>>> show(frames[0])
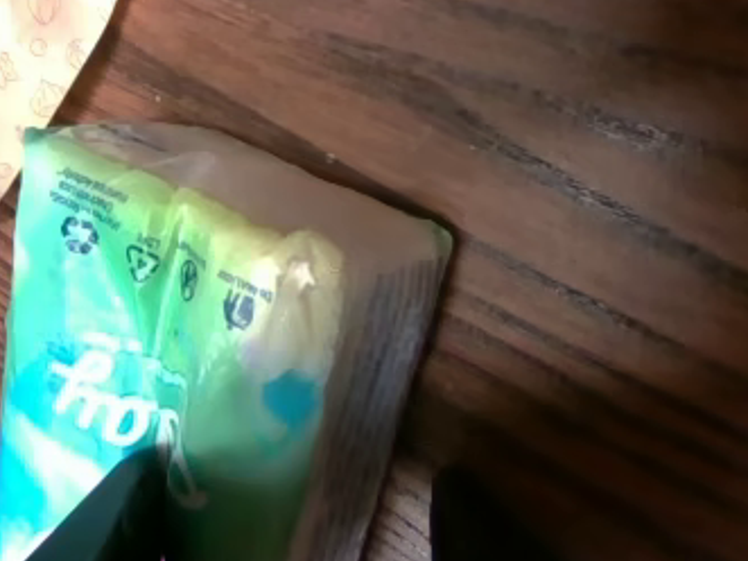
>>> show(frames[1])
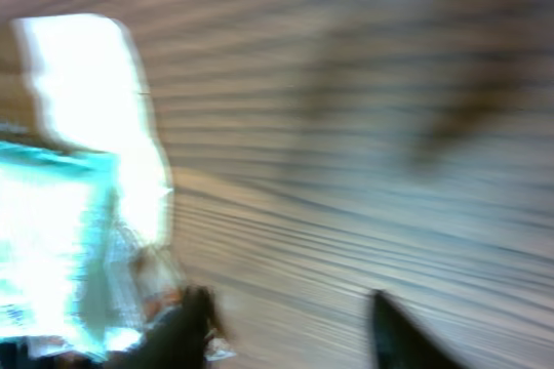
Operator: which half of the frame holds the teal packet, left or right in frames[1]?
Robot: Left.
